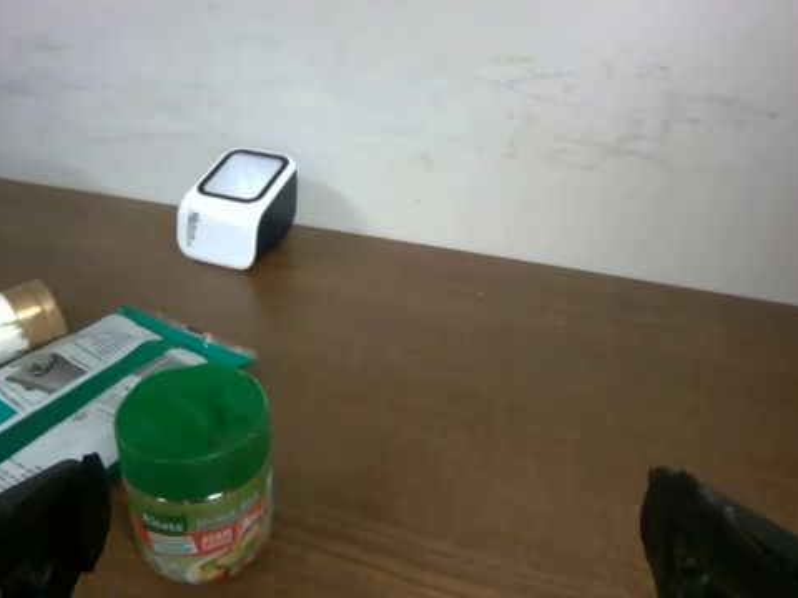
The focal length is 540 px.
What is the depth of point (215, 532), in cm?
23.2
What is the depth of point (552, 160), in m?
0.554
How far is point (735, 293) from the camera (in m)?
0.569
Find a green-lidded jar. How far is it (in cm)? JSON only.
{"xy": [192, 416], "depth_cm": 23.4}
